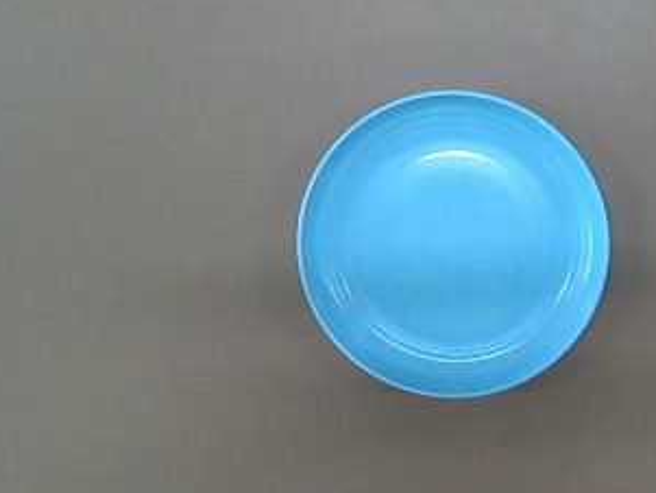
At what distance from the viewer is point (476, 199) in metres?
0.539

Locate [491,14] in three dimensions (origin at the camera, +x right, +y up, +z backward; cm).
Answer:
(10.3, 14.7, -52.1)

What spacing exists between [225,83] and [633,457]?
0.369 meters

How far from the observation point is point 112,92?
0.579 m

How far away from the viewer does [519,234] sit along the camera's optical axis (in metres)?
0.536

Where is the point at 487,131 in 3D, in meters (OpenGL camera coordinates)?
(0.101, 0.073, -0.528)

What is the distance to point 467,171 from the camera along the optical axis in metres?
0.537

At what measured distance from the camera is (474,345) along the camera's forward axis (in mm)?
553

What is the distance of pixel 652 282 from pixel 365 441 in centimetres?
22.3

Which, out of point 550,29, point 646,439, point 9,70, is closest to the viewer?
point 550,29

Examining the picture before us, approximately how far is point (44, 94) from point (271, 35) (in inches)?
6.13

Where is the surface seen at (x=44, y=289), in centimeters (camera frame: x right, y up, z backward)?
(-18.7, -2.8, -61.4)

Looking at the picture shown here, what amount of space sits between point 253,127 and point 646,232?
0.870 ft

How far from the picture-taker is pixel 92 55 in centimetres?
57.7

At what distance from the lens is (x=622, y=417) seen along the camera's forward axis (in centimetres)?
55.1

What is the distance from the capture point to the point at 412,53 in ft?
1.758

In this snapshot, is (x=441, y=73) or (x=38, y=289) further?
(x=38, y=289)

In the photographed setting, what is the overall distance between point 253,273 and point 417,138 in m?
0.143

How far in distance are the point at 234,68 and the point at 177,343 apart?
0.189 metres

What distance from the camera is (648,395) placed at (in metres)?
0.545

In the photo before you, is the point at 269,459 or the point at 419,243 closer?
the point at 419,243

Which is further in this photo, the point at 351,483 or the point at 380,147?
the point at 351,483

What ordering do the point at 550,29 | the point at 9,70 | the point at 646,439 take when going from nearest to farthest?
the point at 550,29 < the point at 646,439 < the point at 9,70
